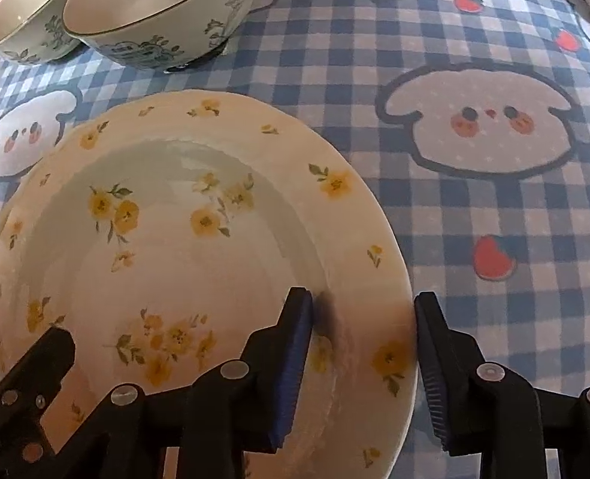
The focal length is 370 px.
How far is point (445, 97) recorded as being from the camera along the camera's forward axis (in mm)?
177

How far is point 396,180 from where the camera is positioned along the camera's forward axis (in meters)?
0.168

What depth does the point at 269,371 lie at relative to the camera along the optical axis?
7.7 cm

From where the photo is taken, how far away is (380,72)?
18.7 centimetres

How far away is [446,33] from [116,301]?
9.19 inches

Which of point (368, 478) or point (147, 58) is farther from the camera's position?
point (147, 58)

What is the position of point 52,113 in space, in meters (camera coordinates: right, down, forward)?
(-0.187, -0.086, 0.221)

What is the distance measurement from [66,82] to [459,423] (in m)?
0.310

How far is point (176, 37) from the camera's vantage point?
0.149 meters

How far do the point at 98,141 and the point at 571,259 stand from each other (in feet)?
0.736

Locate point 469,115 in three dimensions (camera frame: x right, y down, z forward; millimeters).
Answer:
(91, -66, 172)

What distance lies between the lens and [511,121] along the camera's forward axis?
0.168m

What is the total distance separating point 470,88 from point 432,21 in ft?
0.193

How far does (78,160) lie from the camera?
13.6 centimetres

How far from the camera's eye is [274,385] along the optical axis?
7.3 cm

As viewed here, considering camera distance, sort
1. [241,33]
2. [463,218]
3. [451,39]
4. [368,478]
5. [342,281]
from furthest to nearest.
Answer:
1. [241,33]
2. [451,39]
3. [463,218]
4. [342,281]
5. [368,478]

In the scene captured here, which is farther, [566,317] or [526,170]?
[526,170]

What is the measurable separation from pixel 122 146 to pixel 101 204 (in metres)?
0.026

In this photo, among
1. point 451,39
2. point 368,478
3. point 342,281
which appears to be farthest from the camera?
point 451,39

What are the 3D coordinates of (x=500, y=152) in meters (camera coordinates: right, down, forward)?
(0.105, -0.044, 0.164)

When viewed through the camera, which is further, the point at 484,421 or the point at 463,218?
the point at 463,218

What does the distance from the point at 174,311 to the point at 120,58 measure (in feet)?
0.418

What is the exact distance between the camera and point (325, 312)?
0.109 metres
